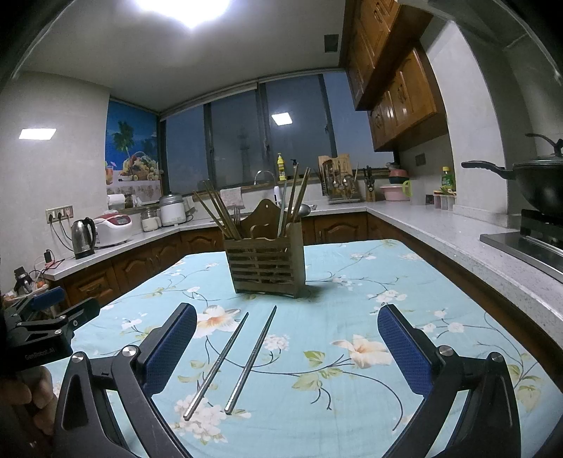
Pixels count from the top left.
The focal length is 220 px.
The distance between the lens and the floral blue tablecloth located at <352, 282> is 42 cm.
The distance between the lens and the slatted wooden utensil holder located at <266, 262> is 40 cm.
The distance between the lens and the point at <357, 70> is 127 cm.
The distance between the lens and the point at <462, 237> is 41 cm.
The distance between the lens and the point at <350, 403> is 16 cm.
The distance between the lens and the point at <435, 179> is 121 cm.
